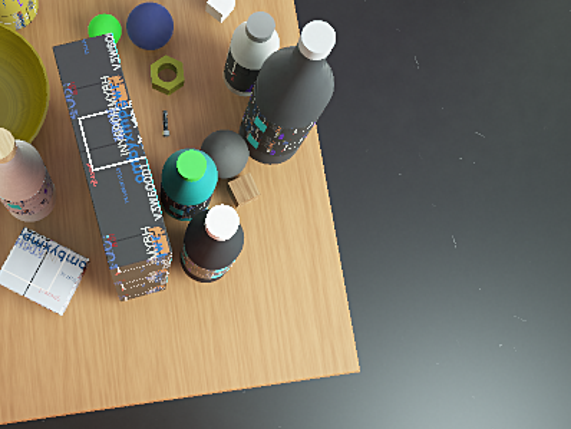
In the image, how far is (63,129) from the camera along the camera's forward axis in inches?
39.49

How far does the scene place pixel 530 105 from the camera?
70.36 inches

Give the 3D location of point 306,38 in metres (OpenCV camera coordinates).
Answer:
(0.018, -0.153, 0.748)

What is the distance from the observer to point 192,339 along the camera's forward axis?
3.218ft

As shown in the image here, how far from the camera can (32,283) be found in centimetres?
93.7

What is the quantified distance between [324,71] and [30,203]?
335 millimetres

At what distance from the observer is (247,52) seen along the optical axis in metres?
0.928

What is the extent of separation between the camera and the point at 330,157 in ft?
5.583

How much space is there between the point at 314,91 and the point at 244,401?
89.3cm

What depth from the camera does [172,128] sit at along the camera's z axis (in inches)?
40.32

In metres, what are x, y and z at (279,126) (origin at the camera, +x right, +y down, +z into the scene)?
(-0.007, -0.090, 0.889)

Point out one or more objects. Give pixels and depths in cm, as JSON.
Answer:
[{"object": "ball", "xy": [225, 152], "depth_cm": 97.0}, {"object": "bottle", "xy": [289, 96], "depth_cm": 83.1}]

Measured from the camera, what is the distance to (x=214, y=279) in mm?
969

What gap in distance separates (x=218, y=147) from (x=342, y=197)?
2.438 ft
